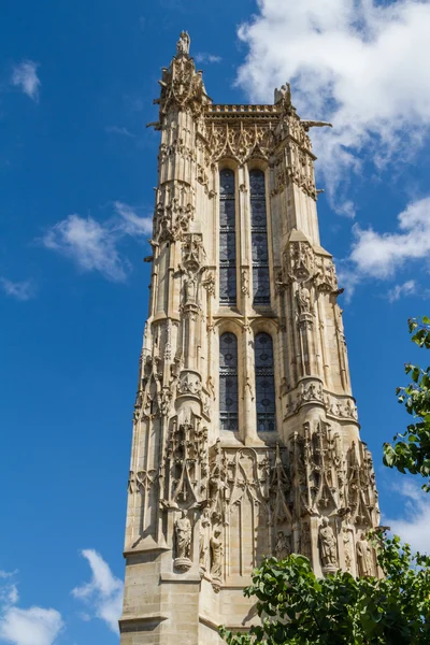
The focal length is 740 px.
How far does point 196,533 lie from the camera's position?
19453 millimetres

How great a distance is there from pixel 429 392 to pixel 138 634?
10968 mm

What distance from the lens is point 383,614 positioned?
9664 millimetres

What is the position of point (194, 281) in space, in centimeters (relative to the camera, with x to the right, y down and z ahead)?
(-72, -142, 2538)

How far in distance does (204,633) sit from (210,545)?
8.73ft

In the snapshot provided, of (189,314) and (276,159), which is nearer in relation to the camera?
(189,314)

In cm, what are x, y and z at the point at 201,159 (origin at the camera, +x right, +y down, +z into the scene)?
(-58, -708, 3222)

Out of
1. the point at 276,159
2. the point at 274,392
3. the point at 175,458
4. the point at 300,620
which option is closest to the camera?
the point at 300,620

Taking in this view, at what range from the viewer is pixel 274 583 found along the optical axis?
1197cm

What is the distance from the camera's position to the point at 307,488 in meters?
21.2

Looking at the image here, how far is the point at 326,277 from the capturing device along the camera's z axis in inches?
1077

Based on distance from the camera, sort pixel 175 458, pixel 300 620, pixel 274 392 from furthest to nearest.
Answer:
pixel 274 392
pixel 175 458
pixel 300 620

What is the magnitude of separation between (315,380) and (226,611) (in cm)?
753

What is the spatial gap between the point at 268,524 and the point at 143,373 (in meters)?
5.93

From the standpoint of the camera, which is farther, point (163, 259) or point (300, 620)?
point (163, 259)

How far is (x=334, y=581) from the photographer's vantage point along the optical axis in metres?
11.7

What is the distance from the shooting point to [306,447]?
862 inches

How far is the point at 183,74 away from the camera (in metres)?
33.8

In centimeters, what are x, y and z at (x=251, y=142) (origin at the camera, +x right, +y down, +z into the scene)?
(164, -819, 3375)

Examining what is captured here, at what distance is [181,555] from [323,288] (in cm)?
1173

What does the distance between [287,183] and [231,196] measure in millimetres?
2665

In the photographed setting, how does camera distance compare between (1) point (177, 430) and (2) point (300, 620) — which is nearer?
(2) point (300, 620)

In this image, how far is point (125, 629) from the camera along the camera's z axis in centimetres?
1830
